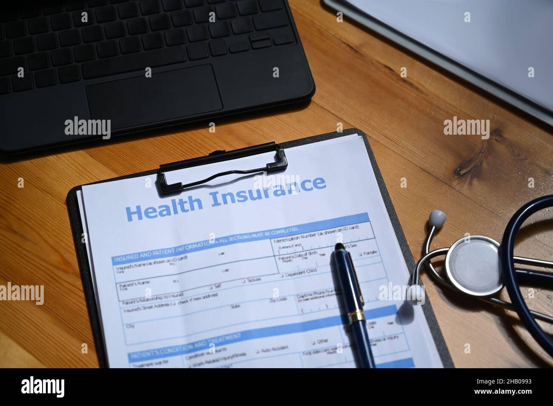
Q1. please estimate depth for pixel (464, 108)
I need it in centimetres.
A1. 52.5 cm

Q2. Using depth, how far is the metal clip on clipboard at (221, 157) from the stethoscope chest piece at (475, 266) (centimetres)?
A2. 20.0 cm

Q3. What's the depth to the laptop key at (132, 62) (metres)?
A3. 0.499 m

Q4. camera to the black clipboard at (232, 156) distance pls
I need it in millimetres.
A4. 490 mm

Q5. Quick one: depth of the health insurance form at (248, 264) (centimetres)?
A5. 46.0 cm

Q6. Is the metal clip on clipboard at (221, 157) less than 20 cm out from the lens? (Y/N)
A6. N

